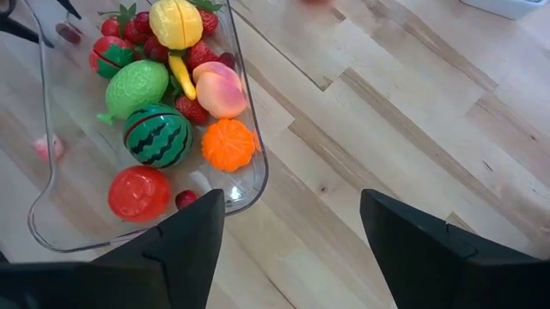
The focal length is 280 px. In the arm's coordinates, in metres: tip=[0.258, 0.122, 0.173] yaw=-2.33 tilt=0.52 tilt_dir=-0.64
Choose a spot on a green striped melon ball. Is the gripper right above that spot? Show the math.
Green striped melon ball: at (158, 136)
Where the gripper would land: (296, 198)
Gap right in the picture ~ -0.120 m
Gap up in the picture ~ 0.054 m
Picture right, in the arm's axes = (cos(yaw), sin(yaw)) = (cos(-2.33), sin(-2.33)) = (-0.688, -0.725)
Picture up, in the arm's axes = (-sin(yaw), cos(yaw)) = (0.725, -0.688)
Move = gap right * picture right + gap up * picture up = -0.120 * (-0.688, -0.725) + 0.054 * (0.725, -0.688) = (0.122, 0.050) m
New position = tip + move = (0.258, 0.122) + (0.122, 0.050) = (0.380, 0.172) m
Distance to move = sqrt(0.122**2 + 0.050**2) = 0.132 m
Lined up (within 0.02 m)? 0.132 >= 0.02, so no
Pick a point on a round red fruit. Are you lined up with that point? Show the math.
Round red fruit: at (138, 193)
Where the gripper would land: (296, 198)
Gap right in the picture ~ -0.142 m
Gap up in the picture ~ 0.004 m
Picture right, in the arm's axes = (cos(yaw), sin(yaw)) = (cos(-2.33), sin(-2.33)) = (-0.688, -0.725)
Picture up, in the arm's axes = (-sin(yaw), cos(yaw)) = (0.725, -0.688)
Move = gap right * picture right + gap up * picture up = -0.142 * (-0.688, -0.725) + 0.004 * (0.725, -0.688) = (0.101, 0.100) m
New position = tip + move = (0.258, 0.122) + (0.101, 0.100) = (0.359, 0.222) m
Distance to move = sqrt(0.101**2 + 0.100**2) = 0.142 m
Lined up (within 0.02 m)? 0.142 >= 0.02, so no
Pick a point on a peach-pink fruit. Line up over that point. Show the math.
Peach-pink fruit: at (220, 90)
Where the gripper would land: (296, 198)
Gap right in the picture ~ -0.072 m
Gap up in the picture ~ 0.102 m
Picture right, in the arm's axes = (cos(yaw), sin(yaw)) = (cos(-2.33), sin(-2.33)) = (-0.688, -0.725)
Picture up, in the arm's axes = (-sin(yaw), cos(yaw)) = (0.725, -0.688)
Move = gap right * picture right + gap up * picture up = -0.072 * (-0.688, -0.725) + 0.102 * (0.725, -0.688) = (0.123, -0.018) m
New position = tip + move = (0.258, 0.122) + (0.123, -0.018) = (0.381, 0.104) m
Distance to move = sqrt(0.123**2 + (-0.018)**2) = 0.124 m
Lined up to begin with (within 0.02 m)? 0.124 >= 0.02, so no
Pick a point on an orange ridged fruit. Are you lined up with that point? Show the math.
Orange ridged fruit: at (229, 143)
Where the gripper would land: (296, 198)
Gap right in the picture ~ -0.064 m
Gap up in the picture ~ 0.051 m
Picture right, in the arm's axes = (cos(yaw), sin(yaw)) = (cos(-2.33), sin(-2.33)) = (-0.688, -0.725)
Picture up, in the arm's axes = (-sin(yaw), cos(yaw)) = (0.725, -0.688)
Move = gap right * picture right + gap up * picture up = -0.064 * (-0.688, -0.725) + 0.051 * (0.725, -0.688) = (0.081, 0.011) m
New position = tip + move = (0.258, 0.122) + (0.081, 0.011) = (0.339, 0.133) m
Distance to move = sqrt(0.081**2 + 0.011**2) = 0.082 m
Lined up (within 0.02 m)? 0.082 >= 0.02, so no
